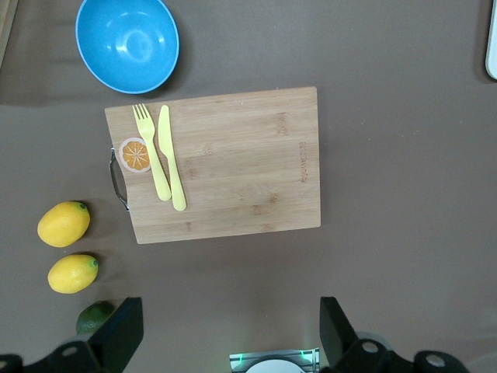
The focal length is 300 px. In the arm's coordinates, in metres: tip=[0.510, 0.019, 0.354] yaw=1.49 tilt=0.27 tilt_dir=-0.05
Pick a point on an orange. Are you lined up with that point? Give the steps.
Orange: pixel (133, 155)
Going straight down, the gripper lands at: (241, 154)
Gap right in the image ≈ -0.172 m
Gap up in the image ≈ 0.005 m
Image right, in the arm's axes = (cos(yaw), sin(yaw)) = (cos(1.49), sin(1.49)) = (0.081, 0.997)
Image up, in the arm's axes = (-sin(yaw), cos(yaw)) = (-0.997, 0.081)
Move = gap right × image right + gap up × image up = -0.172 × (0.081, 0.997) + 0.005 × (-0.997, 0.081) = (-0.019, -0.171) m
New position = tip + move = (0.510, 0.019) + (-0.019, -0.171) = (0.491, -0.152) m
Distance to move = √((-0.019)² + (-0.171)²) = 0.172 m
Lined up (within 0.02 m)? 0.172 ≥ 0.02, so no
